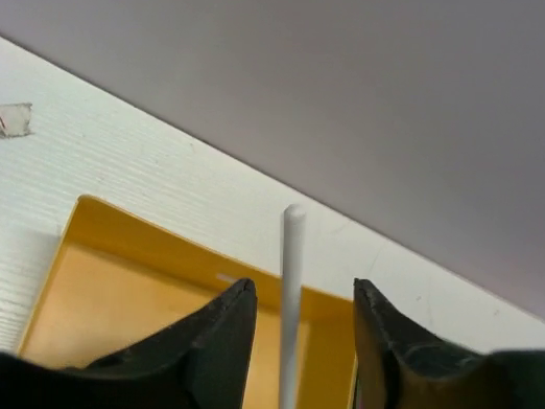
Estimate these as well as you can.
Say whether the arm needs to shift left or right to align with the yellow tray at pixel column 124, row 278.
left
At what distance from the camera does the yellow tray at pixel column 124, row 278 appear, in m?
0.247 meters
